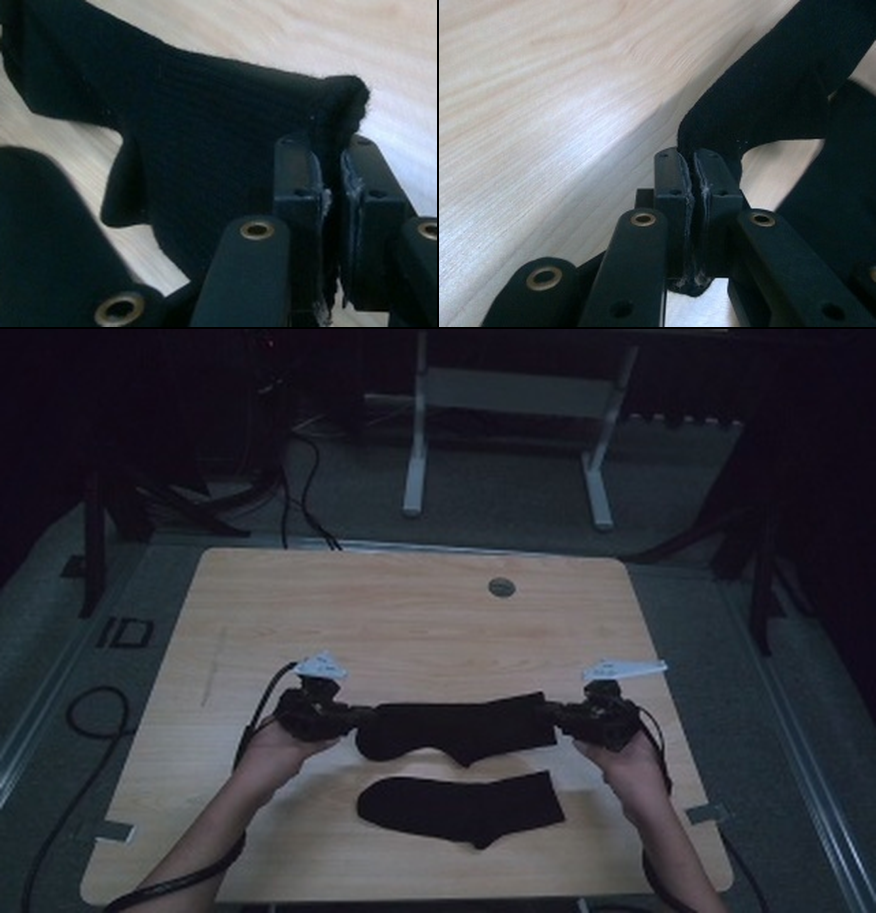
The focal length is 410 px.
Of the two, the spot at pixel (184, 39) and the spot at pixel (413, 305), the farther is the spot at pixel (184, 39).
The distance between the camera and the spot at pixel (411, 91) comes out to 0.200 meters.
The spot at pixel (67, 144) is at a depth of 0.278 meters.
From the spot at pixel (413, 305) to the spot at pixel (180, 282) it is 0.147 meters.
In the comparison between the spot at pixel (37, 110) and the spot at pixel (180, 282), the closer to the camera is the spot at pixel (180, 282).
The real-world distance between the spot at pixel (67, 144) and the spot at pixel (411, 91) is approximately 0.211 meters.
